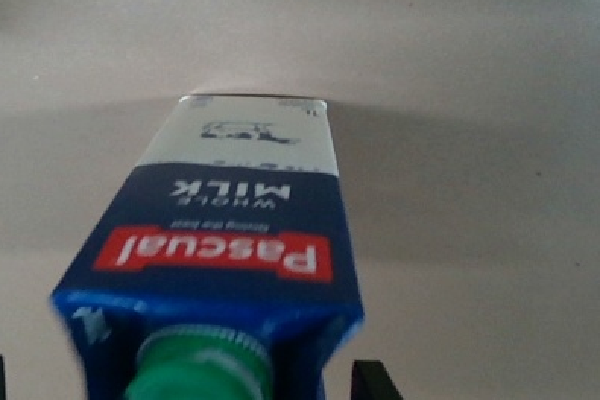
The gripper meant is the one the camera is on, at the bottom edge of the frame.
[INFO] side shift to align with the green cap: right: 0.7 cm
